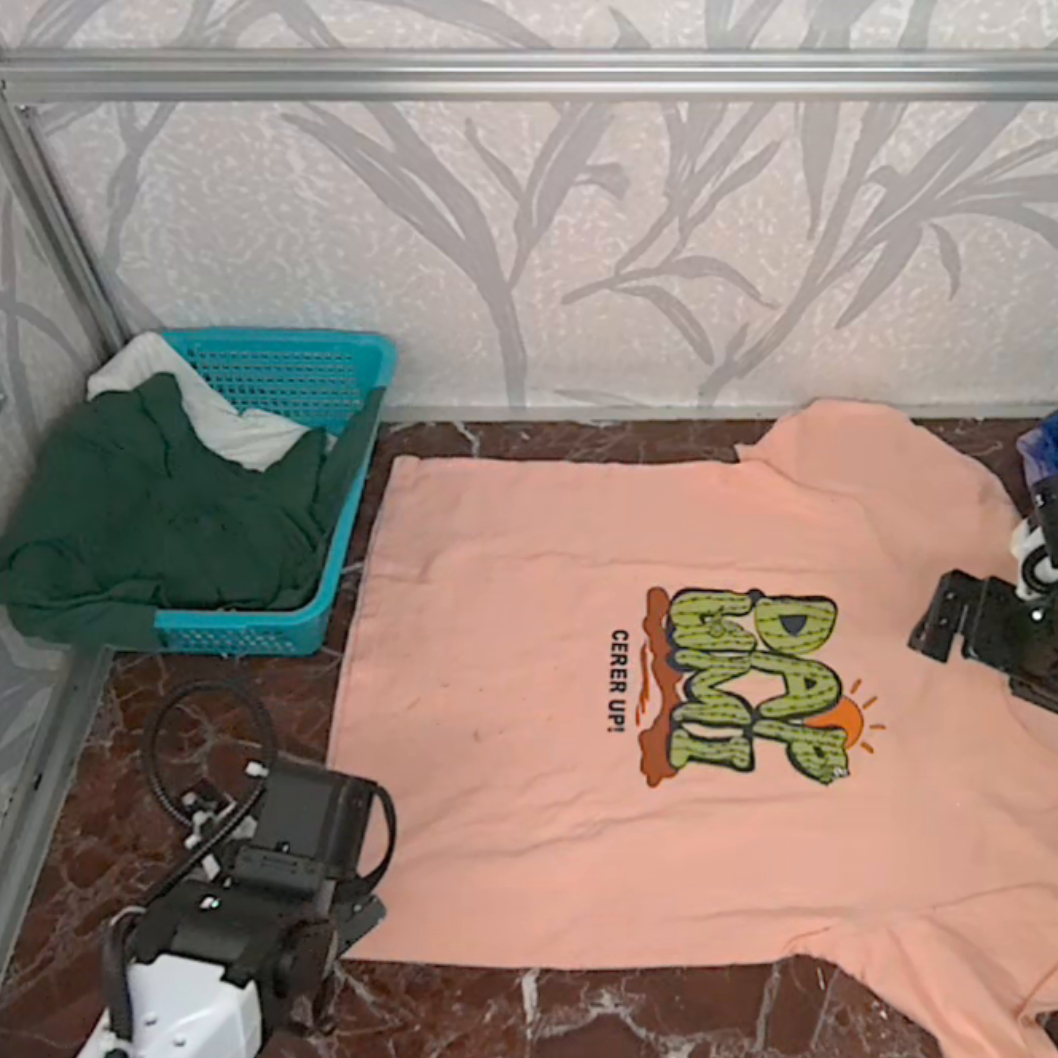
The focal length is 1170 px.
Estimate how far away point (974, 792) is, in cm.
96.2
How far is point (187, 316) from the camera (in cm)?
117.8
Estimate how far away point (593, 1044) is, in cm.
84.0
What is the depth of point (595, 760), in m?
0.986
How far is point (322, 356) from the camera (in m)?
1.195
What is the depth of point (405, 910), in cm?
90.1
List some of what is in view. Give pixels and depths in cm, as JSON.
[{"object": "dark green t-shirt", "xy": [115, 517], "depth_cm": 105.8}, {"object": "white t-shirt", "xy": [255, 438], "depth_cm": 121.0}]
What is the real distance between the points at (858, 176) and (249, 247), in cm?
58.0
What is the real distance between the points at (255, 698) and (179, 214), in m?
0.456
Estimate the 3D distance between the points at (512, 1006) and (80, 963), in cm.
32.8
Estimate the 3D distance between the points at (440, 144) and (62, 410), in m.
0.444
